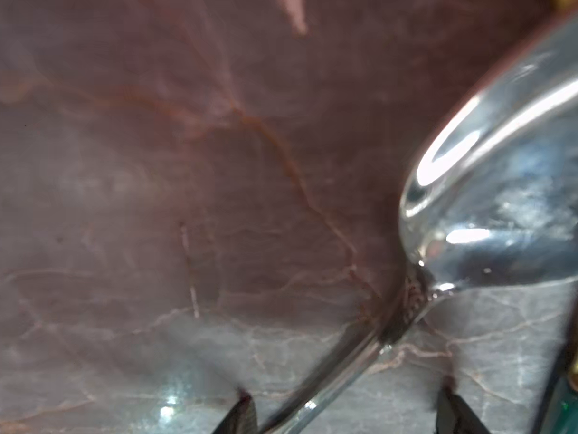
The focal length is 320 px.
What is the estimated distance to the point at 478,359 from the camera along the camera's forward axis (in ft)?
0.247

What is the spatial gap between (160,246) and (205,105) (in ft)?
0.095

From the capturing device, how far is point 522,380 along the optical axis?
7.8 centimetres

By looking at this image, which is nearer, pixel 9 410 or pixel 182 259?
pixel 182 259

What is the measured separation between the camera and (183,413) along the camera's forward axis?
0.337 feet

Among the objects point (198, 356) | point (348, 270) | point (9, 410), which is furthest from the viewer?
point (9, 410)

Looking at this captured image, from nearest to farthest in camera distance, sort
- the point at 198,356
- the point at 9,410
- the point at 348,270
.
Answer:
the point at 348,270 → the point at 198,356 → the point at 9,410

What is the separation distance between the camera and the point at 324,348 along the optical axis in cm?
7.9

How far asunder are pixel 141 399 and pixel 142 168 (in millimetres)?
73

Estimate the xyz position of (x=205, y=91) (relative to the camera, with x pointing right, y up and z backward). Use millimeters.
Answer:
(-11, 17, -50)

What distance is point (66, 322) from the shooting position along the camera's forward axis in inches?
3.27

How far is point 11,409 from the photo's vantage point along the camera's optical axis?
0.356ft

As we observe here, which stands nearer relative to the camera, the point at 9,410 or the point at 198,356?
the point at 198,356

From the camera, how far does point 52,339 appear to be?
0.087 metres

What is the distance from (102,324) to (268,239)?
0.155 ft

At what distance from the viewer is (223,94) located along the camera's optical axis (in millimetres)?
50

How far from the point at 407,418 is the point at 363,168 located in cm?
8.3

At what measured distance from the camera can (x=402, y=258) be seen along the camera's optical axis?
6.1 cm

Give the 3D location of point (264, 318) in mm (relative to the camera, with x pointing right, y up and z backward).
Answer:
(-5, -22, -75)

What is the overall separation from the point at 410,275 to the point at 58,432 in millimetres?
123

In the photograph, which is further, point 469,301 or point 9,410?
point 9,410

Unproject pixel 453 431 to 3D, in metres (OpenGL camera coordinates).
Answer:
(0.040, -0.049, -0.069)

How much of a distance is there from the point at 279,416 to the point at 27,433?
8.2cm
